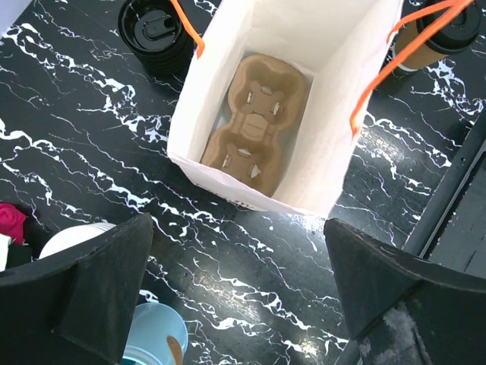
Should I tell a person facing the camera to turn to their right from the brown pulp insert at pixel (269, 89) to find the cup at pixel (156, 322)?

yes

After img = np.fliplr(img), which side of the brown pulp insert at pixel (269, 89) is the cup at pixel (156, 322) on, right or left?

right

